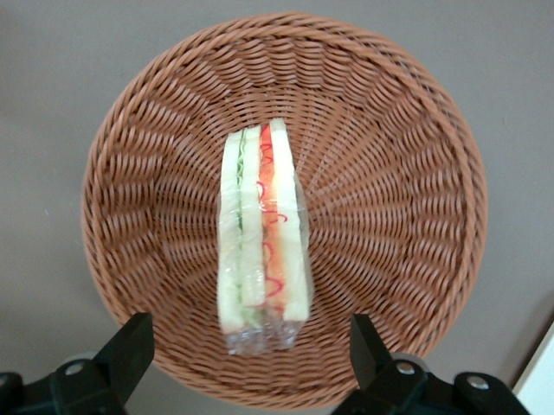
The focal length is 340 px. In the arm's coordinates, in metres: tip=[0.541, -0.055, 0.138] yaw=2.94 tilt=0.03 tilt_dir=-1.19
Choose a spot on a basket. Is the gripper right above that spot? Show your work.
Basket: at (407, 130)
Going straight down, the gripper lands at: (257, 305)
Offset right in the picture ≈ 0.108 m
Offset up in the picture ≈ 0.099 m
Picture right, in the arm's axes = (cos(yaw), sin(yaw)) = (cos(2.94), sin(2.94)) = (-0.980, 0.200)
Picture up, in the arm's axes = (-sin(yaw), cos(yaw)) = (-0.200, -0.980)
Move = offset right · picture right + offset up · picture up = 0.108 · (-0.980, 0.200) + 0.099 · (-0.200, -0.980) = (-0.126, -0.075) m
Target = tip + move = (0.541, -0.055) + (-0.126, -0.075) = (0.415, -0.130) m
Length of the move = √((-0.126)² + (-0.075)²) = 0.147 m
Lined up (within 0.02 m)? 0.147 ≥ 0.02, so no
